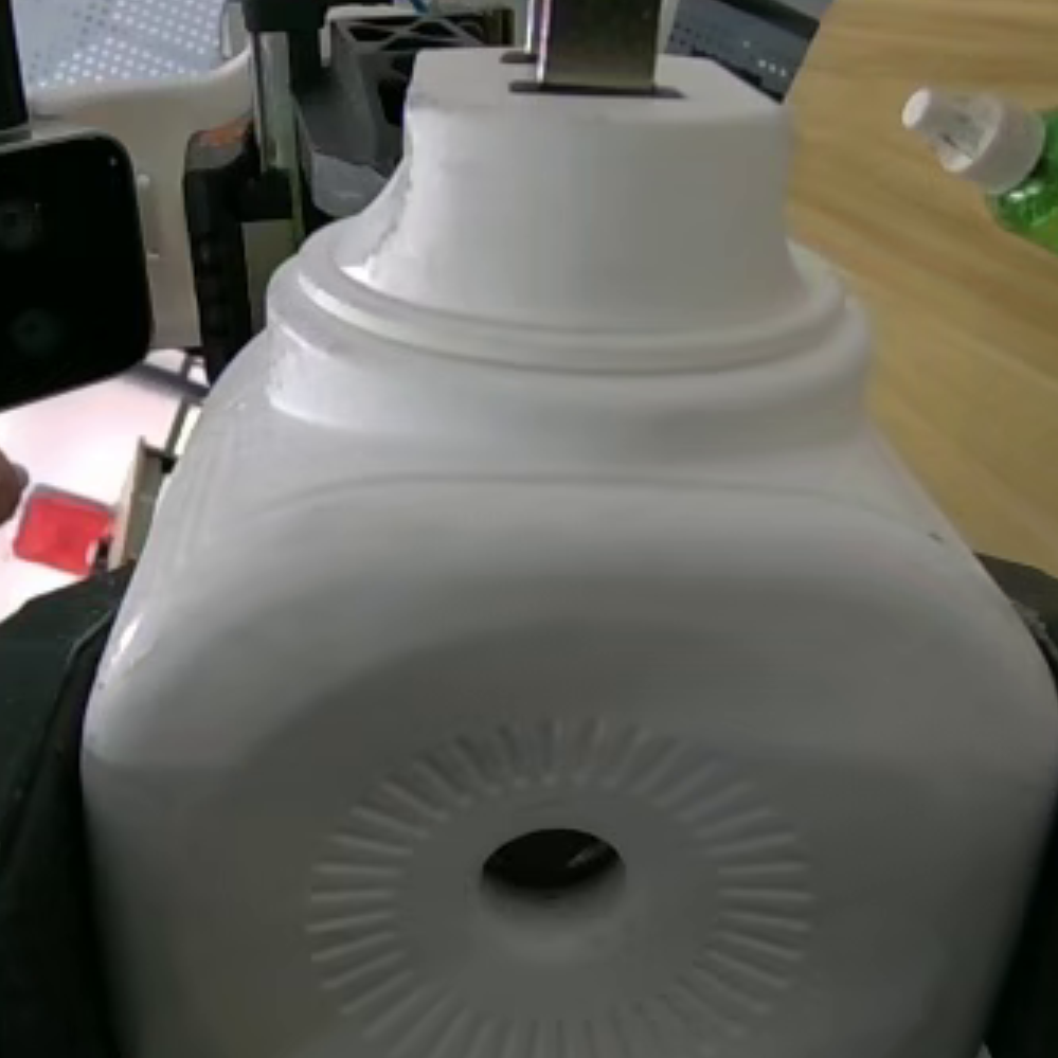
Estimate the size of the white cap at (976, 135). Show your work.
Actual size ~ 4.5 cm
Edge pixels: (910, 102), (1033, 163)
Size in pixels = sqrt((1033 - 910)**2 + (163 - 102)**2) = 137 px
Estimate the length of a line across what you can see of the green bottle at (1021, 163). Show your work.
Actual size ~ 3.9 cm
Edge pixels: (995, 216), (1049, 108)
Size in pixels = sqrt((1049 - 995)**2 + (216 - 108)**2) = 121 px
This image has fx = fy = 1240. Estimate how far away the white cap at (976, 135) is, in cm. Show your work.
Depth = focal length * actual size / size in pixels = 1240 * 4.5 / 137 = 40.7 cm
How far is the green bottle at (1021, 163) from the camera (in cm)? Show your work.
Depth = focal length * actual size / size in pixels = 1240 * 3.9 / 121 = 40.0 cm
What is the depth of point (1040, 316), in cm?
43.2
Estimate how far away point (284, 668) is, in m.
0.064
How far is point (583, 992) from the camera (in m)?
0.076
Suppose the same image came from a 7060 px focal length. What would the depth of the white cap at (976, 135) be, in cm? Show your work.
Depth = focal length * actual size / size in pixels = 7060 * 4.5 / 137 = 231.9 cm
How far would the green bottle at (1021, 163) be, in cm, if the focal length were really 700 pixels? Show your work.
Depth = focal length * actual size / size in pixels = 700 * 3.9 / 121 = 22.6 cm
